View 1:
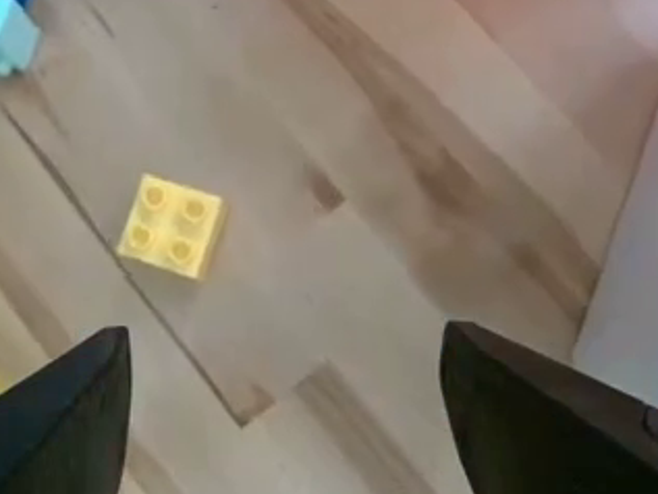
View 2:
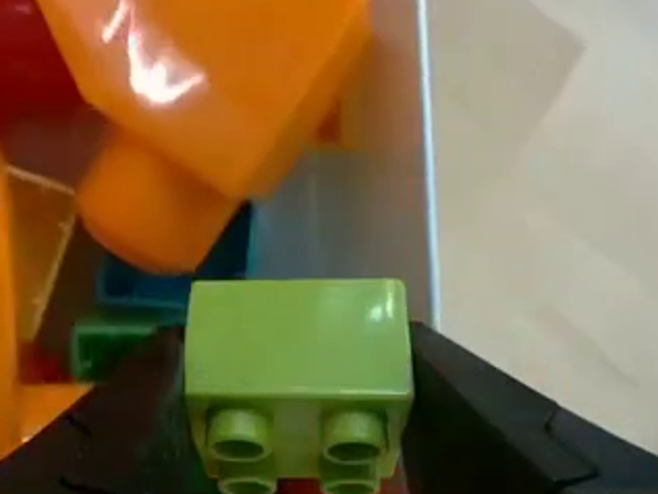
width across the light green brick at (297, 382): 3 cm
